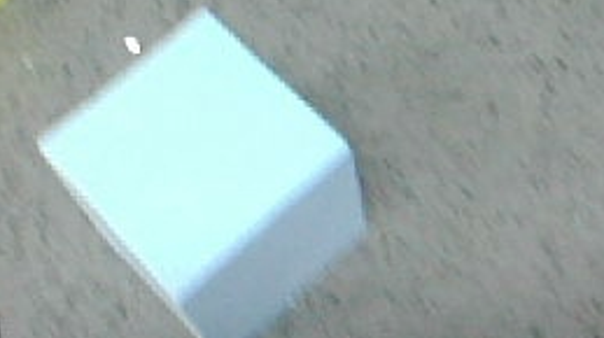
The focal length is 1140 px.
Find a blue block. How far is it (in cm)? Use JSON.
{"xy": [204, 166], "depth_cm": 29.7}
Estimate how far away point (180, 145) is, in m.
0.30
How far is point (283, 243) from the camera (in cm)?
30.7
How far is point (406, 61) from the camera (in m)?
0.38
